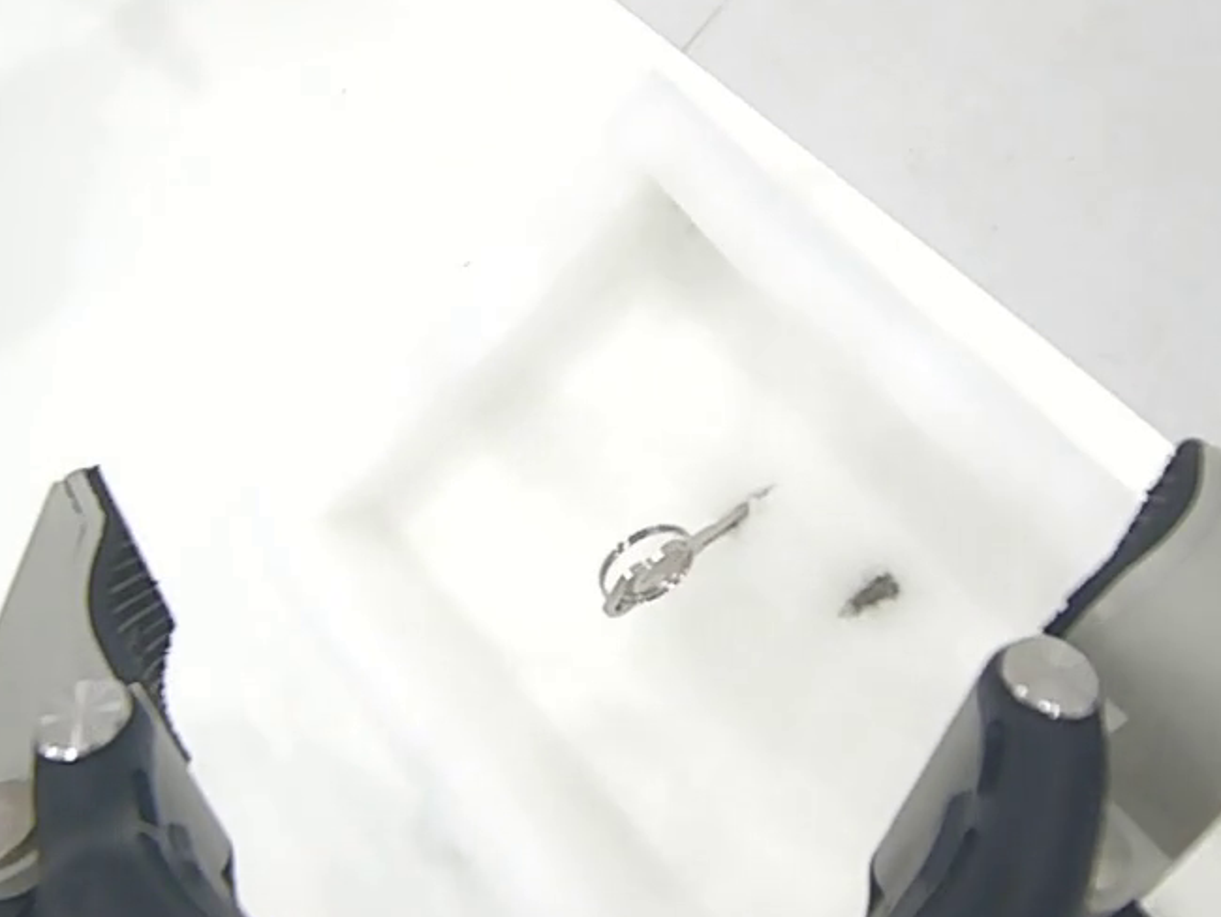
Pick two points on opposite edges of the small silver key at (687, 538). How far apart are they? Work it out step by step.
Actual size ≈ 5.0 cm
Edges: (602, 595), (761, 489)
Size in pixels = √((761 − 602)² + (595 − 489)²) = 191 px
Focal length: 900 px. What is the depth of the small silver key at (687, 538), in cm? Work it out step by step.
Distance = focal length × actual size ÷ size in pixels = 900 × 5.0 ÷ 191 = 23.6 cm
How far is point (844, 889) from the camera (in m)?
0.211
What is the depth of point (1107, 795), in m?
0.073
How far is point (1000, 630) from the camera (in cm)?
20.7
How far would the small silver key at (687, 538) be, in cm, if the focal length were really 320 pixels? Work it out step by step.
Distance = focal length × actual size ÷ size in pixels = 320 × 5.0 ÷ 191 = 8.4 cm
